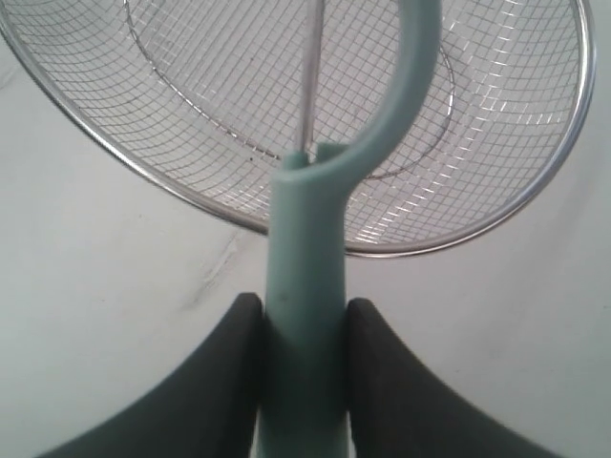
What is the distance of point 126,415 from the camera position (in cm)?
6.9

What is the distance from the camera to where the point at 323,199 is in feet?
0.350

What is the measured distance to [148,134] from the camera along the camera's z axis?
28.6 cm

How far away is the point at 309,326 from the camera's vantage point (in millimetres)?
104

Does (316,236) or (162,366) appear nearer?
(316,236)

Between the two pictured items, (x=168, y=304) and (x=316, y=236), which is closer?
(x=316, y=236)

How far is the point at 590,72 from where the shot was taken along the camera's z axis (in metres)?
0.205

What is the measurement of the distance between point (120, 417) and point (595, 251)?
26.3 centimetres

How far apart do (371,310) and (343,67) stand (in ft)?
0.669

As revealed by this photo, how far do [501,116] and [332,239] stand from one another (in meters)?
0.200

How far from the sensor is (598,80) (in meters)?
0.268

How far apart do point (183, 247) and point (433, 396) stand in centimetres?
22.1

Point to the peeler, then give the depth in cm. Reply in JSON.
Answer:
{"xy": [307, 248], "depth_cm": 10.6}

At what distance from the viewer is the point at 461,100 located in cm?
27.2

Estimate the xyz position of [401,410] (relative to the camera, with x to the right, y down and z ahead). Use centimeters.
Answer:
(1.4, 3.0, 6.9)

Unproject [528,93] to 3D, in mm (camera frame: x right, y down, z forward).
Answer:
(123, -63, 261)

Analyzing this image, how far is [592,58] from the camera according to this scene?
20.6cm

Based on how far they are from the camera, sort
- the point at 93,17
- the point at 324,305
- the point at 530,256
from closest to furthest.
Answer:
the point at 324,305 < the point at 530,256 < the point at 93,17

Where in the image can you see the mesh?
[477, 125]
